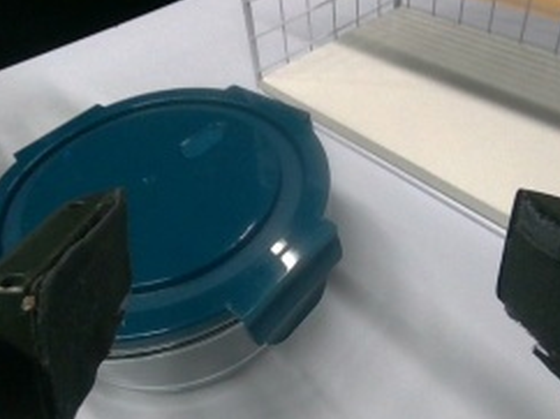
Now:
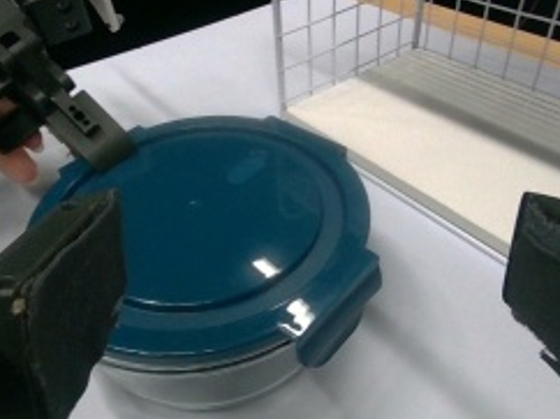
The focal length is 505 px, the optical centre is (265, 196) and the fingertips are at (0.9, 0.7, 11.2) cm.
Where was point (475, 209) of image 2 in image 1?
[456, 171]
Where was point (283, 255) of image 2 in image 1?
[237, 229]
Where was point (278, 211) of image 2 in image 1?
[234, 183]
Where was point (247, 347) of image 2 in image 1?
[197, 326]
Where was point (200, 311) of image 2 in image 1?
[150, 291]
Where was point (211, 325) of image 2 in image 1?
[161, 305]
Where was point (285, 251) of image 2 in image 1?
[239, 224]
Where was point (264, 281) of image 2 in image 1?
[217, 257]
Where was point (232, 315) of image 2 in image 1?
[181, 294]
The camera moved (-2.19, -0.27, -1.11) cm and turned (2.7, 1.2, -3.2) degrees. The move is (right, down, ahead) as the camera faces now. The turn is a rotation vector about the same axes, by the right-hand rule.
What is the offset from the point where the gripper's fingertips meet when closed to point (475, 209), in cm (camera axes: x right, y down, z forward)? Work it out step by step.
In image 1: (456, 171)
Lens distortion: small
With the camera's turn undone = (456, 171) rotated by (-2.7, -1.2, 3.2) degrees = (444, 205)
Parallax in x = 444 − 475 = -31 px
Pixels from centre = 444 − 265 = 179 px
Depth = (focal length × move right − pixels from centre × move ahead) / parallax = (505 × (-2.19) − 179 × (-1.11)) / (-31) = (-1105.95 − (-198.69)) / (-31) = -907.26 / (-31) = 29.3 cm
Right of the camera = (x − centre x) × depth / focal length = (475 − 265) × 29.3 / 505 = 12.2 cm
Down from the camera = (y − centre y) × depth / focal length = (209 − 196) × 29.3 / 505 = 0.8 cm
From the fingertips = (right, down, depth) − fingertips = (12.2, 0.8, 29.3) − (0.9, 0.7, 11.2) = (11.3, 0.1, 18.1) cm
Would the fingertips close on that exact spot? no
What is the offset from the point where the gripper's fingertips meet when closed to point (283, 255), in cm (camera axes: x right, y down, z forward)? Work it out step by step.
In image 1: (237, 229)
Lens distortion: small
With the camera's turn undone = (237, 229) rotated by (-2.7, -1.2, 3.2) degrees = (224, 251)
Parallax in x = 224 − 283 = -59 px
Pixels from centre = 224 − 265 = -41 px
Depth = (focal length × move right − pixels from centre × move ahead) / parallax = (505 × (-2.19) − (-41) × (-1.11)) / (-59) = (-1105.95 − 45.51) / (-59) = -1151.46 / (-59) = 19.5 cm
Right of the camera = (x − centre x) × depth / focal length = (283 − 265) × 19.5 / 505 = 0.7 cm
Down from the camera = (y − centre y) × depth / focal length = (255 − 196) × 19.5 / 505 = 2.3 cm
From the fingertips = (right, down, depth) − fingertips = (0.7, 2.3, 19.5) − (0.9, 0.7, 11.2) = (-0.2, 1.6, 8.3) cm
Would the fingertips close on that exact spot? no
